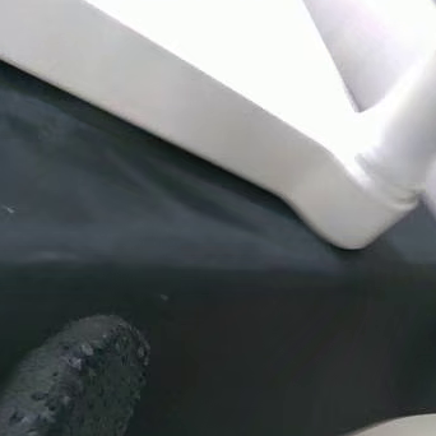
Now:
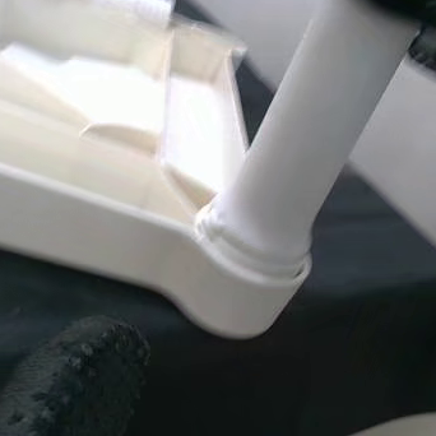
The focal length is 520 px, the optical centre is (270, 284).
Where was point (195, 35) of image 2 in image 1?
out of view
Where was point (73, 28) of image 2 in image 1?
out of view
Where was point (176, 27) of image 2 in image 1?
out of view
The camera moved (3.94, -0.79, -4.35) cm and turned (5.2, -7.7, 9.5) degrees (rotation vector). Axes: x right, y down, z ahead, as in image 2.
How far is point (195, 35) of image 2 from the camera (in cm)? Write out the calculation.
Match in image 1: out of view, so can't triangulate
Depth by eye ≈ 44.7 cm
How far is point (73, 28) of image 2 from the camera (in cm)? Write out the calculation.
Match in image 1: out of view, so can't triangulate
Depth by eye ≈ 40.0 cm
